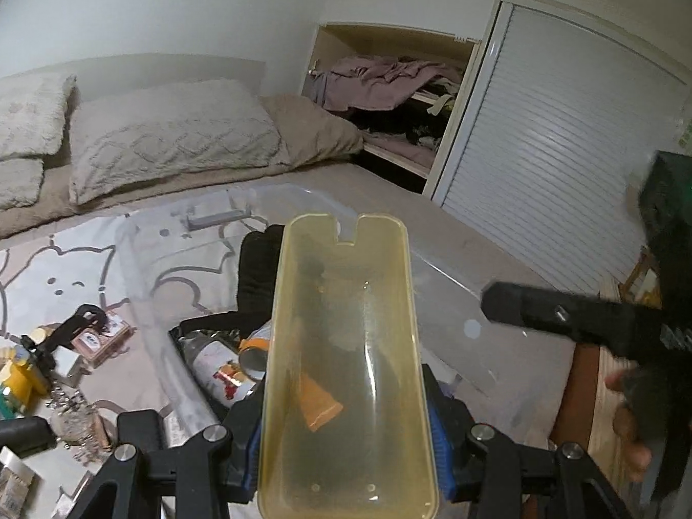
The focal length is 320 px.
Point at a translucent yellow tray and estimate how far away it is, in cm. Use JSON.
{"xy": [346, 377], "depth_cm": 12.5}
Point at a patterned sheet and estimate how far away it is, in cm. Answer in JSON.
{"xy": [109, 269], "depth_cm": 46.1}
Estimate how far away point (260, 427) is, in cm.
8.1
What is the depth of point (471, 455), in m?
0.07
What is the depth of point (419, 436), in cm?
9.4
